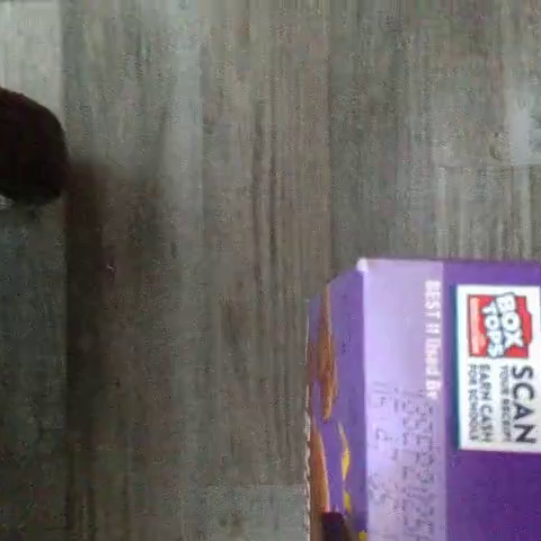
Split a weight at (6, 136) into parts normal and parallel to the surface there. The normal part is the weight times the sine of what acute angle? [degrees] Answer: 3
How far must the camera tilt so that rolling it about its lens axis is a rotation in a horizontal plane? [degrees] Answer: 4
